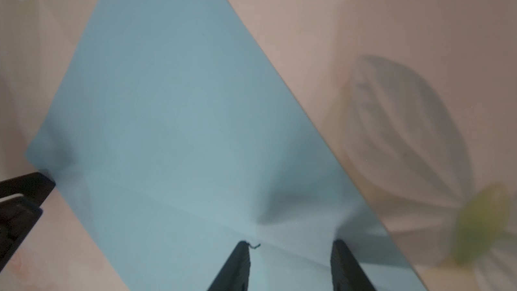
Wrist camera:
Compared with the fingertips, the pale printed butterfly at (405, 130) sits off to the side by 4.2 centimetres right.
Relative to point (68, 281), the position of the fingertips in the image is higher.
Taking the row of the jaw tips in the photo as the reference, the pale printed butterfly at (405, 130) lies above it.
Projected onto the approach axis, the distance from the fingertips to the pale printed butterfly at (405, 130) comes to 0.9 centimetres.
